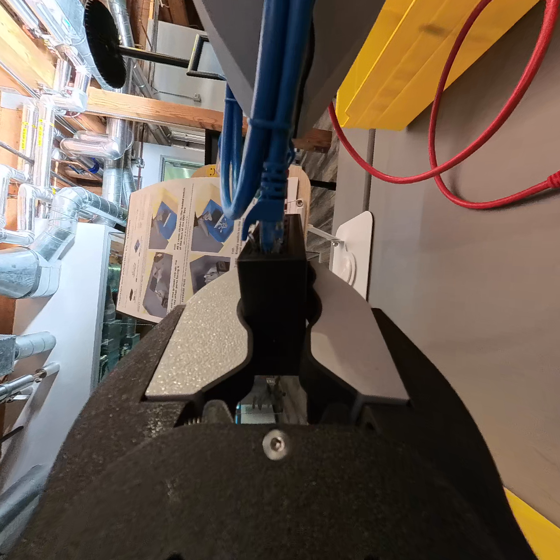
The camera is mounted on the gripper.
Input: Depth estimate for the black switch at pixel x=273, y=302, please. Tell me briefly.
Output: 0.3 feet.
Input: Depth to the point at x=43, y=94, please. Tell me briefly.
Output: Close to 7.1 feet.
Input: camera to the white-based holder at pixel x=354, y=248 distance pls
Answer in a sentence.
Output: That's 1.6 feet.
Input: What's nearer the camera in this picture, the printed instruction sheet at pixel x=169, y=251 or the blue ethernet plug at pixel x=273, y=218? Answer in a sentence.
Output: The blue ethernet plug is closer to the camera.
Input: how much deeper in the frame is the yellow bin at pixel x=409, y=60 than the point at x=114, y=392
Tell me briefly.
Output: 0.6 feet.
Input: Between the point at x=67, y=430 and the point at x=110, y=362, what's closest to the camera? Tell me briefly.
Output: Closer: the point at x=67, y=430
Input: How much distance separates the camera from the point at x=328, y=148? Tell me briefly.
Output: 9.6 feet or so.
